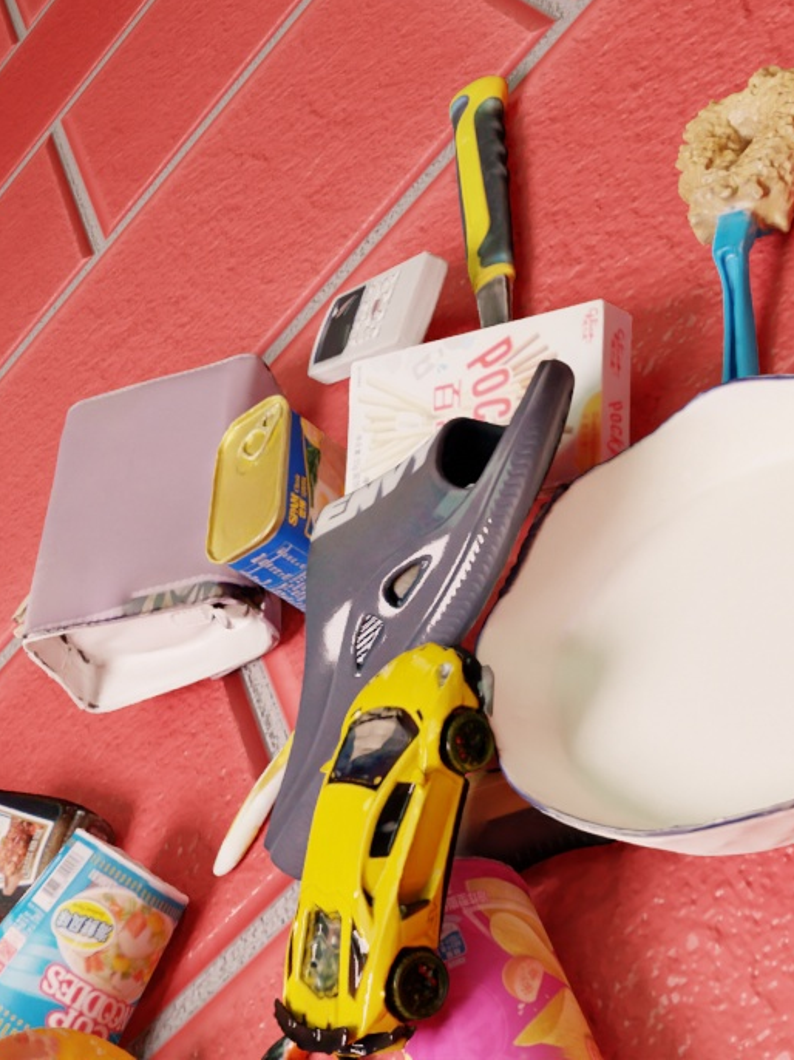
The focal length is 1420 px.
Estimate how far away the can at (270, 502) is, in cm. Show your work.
Edge pixels: (284, 396), (238, 573)
Real size parallel to the image plane ≈ 10.0 cm
Size in pixels = √((284 - 238)² + (573 - 396)²) = 183 px
Depth = focal length · real size / size in pixels = 1420 · 10.0 / 183 = 77.6 cm
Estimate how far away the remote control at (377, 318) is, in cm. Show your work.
Edge pixels: (308, 375), (446, 262)
Real size parallel to the image plane ≈ 10.6 cm
Size in pixels = √((446 - 308)² + (375 - 262)²) = 178 px
Depth = focal length · real size / size in pixels = 1420 · 10.6 / 178 = 84.6 cm
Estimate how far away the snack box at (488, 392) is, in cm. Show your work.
Edge pixels: (349, 401), (629, 390)
Real size parallel to the image plane ≈ 13.7 cm
Size in pixels = √((629 - 349)² + (401 - 390)²) = 280 px
Depth = focal length · real size / size in pixels = 1420 · 13.7 / 280 = 69.5 cm
